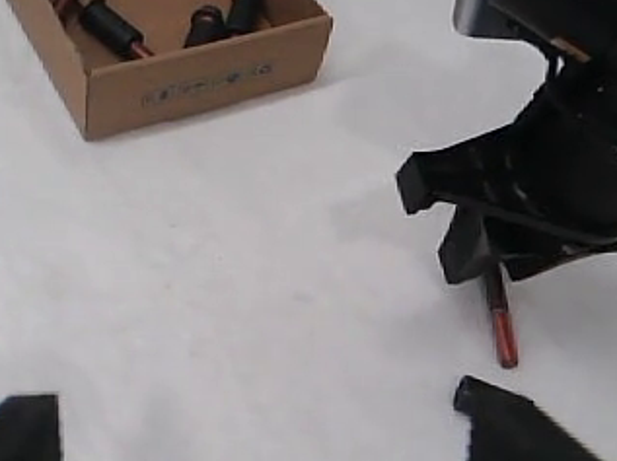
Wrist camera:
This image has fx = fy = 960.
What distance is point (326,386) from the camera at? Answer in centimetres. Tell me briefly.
Seen from the camera, point (326,386) lies at a depth of 46.3 cm.
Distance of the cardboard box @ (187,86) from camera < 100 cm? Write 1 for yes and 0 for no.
1
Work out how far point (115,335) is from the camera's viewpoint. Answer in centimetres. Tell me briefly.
Point (115,335) sits 45.4 cm from the camera.
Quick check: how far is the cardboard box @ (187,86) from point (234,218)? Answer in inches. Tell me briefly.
The direct distance between the cardboard box @ (187,86) and point (234,218) works out to 3.1 in.
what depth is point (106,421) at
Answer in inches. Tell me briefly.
The z-distance from the camera to point (106,421) is 16.9 in.
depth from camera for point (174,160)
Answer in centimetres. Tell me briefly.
Measured from the camera, point (174,160) is 52.4 cm away.
